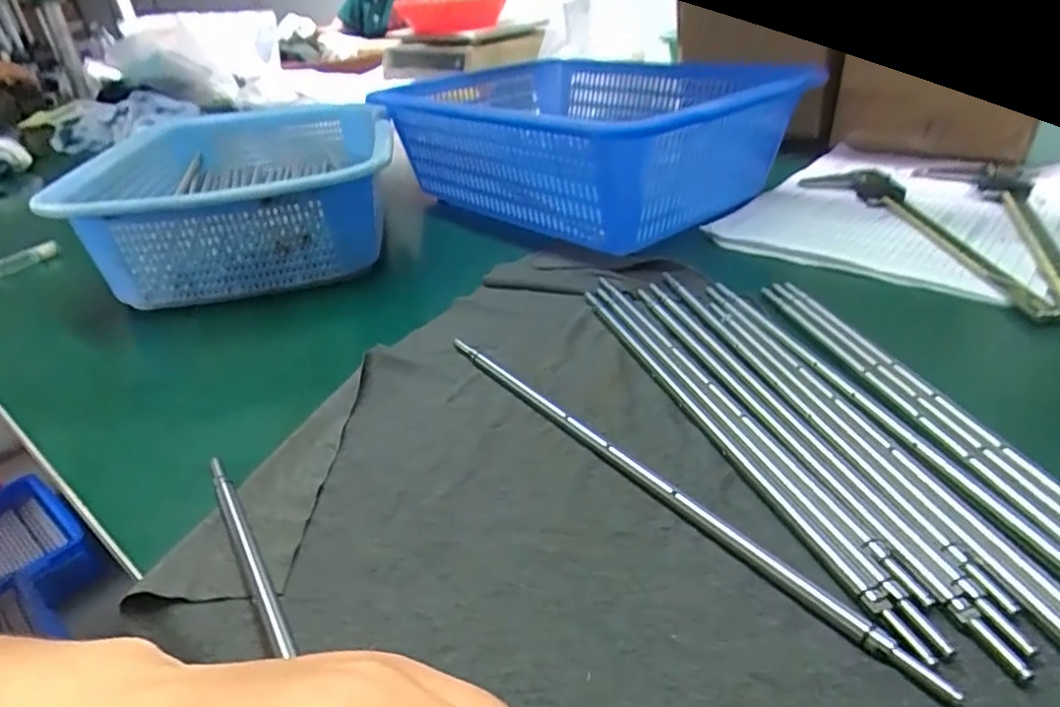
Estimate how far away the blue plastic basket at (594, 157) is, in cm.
59.2
